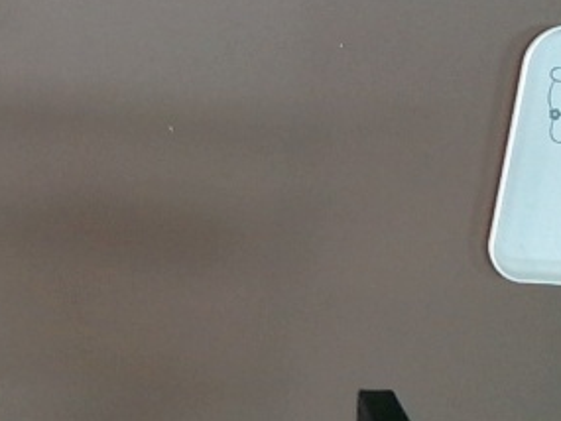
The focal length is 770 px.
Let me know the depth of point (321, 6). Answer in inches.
Approx. 23.0 inches
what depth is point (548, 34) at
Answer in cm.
Approx. 62.6 centimeters
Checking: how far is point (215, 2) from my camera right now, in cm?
Approx. 56.7 centimeters
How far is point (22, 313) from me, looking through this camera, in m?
Approx. 0.618 meters
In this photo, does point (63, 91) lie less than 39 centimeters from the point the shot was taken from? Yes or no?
No
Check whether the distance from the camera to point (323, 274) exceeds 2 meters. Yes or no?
No
